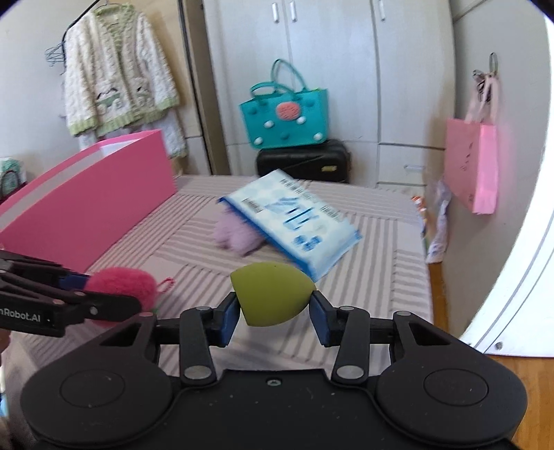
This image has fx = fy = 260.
As for the fluffy cardigan and the purple plush, the farther away is the fluffy cardigan.
Side to side, the width of the purple plush is about 3.3 centimeters.
The longest side of the blue-and-white wipes pack is approximately 12.0 centimeters.
Measured in 3D, the distance from the fluffy cardigan seen at (x=120, y=81) to the purple plush seen at (x=233, y=233) is 108.9 centimeters.
